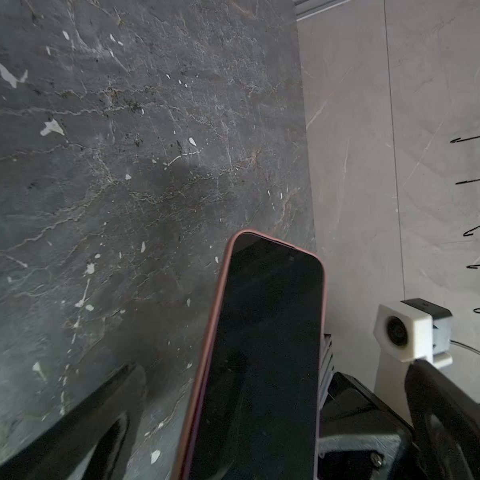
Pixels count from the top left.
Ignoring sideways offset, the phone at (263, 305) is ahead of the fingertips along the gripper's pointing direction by 6 cm.
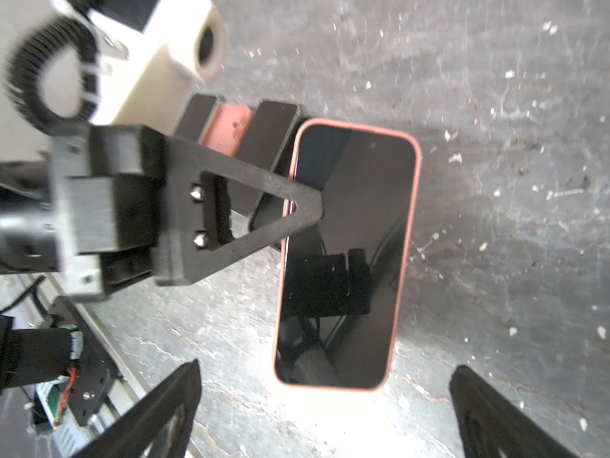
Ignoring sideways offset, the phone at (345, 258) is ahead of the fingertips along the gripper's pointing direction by 7 cm.
